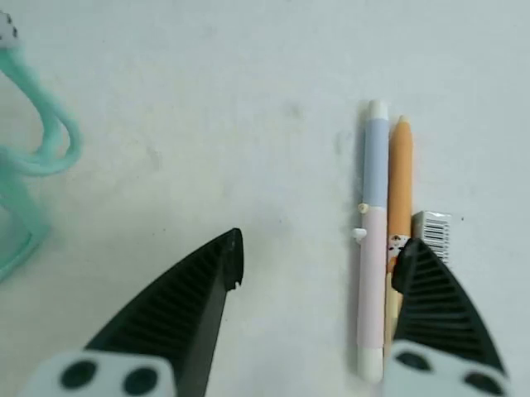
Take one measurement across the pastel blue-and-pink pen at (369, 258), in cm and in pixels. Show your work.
Physical span ≈ 14.8 cm
Edge pixels: (367, 380), (373, 102)
Apparent span = √((373 - 367)² + (380 - 102)²) = 278 px
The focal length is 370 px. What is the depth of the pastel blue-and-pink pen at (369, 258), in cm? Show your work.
Depth = focal length · physical span / apparent span = 370 · 14.8 / 278 = 19.7 cm
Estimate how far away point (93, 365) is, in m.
0.08
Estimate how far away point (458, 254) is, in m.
0.20
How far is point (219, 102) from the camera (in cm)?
22.4
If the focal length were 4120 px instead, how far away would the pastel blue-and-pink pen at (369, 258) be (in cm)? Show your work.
Depth = focal length · physical span / apparent span = 4120 · 14.8 / 278 = 219.3 cm
